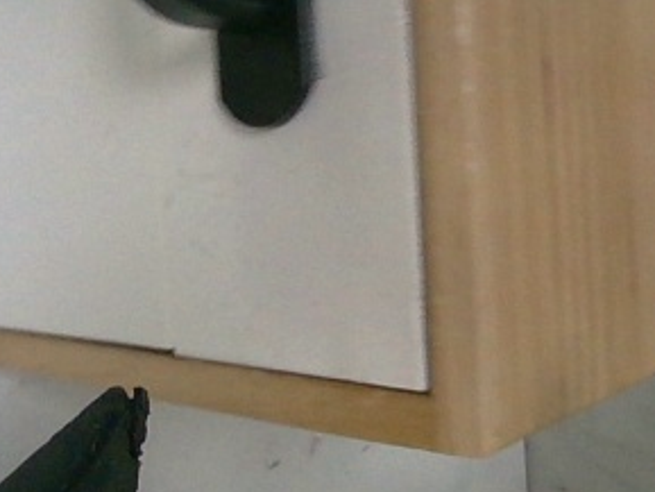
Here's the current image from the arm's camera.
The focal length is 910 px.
1. How far off is the drawer at (356, 89) from whoever took this picture? Measure in mm. No need to be exact. Answer in JSON.
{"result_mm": 177}
2. Is distance camera to the surface at (12, 21) smaller than 580 mm? Answer in JSON.
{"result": true}
3. What's the z-distance of the surface at (284, 298) from the camera? Measure in mm. No need to be exact. Answer in JSON.
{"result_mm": 197}
